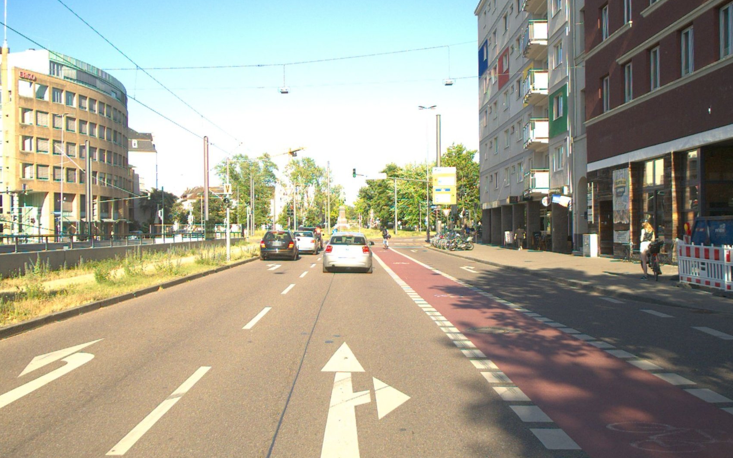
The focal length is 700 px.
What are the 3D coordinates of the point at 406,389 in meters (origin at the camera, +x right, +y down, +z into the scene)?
(0.38, 1.47, 6.69)

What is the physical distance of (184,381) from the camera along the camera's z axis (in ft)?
22.6

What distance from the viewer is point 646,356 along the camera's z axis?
8530 mm

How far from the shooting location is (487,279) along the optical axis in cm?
2278

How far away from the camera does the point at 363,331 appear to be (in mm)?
10409

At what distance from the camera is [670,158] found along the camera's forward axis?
25283mm

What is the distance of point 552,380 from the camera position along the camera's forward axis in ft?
23.6

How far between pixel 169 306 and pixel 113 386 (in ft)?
23.0

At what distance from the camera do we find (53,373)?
7.15 m

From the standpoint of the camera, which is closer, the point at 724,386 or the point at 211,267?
the point at 724,386

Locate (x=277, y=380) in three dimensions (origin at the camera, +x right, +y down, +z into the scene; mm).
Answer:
(-893, 1454, 7032)

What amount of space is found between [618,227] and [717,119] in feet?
29.6

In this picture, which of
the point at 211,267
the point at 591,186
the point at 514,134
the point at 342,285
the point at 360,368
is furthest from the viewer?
the point at 514,134

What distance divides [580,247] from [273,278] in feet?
66.3

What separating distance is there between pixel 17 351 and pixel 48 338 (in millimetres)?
999

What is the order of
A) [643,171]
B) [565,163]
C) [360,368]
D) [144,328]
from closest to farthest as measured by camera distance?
1. [360,368]
2. [144,328]
3. [643,171]
4. [565,163]

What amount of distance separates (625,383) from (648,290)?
11159mm

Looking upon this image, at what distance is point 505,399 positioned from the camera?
636 cm

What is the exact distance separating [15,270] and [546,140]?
32669mm

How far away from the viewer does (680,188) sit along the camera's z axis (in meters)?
25.0

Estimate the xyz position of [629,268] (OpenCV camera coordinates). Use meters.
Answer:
(9.34, 1.34, 24.73)

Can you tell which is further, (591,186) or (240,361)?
(591,186)

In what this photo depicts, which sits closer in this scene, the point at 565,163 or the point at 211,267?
the point at 211,267
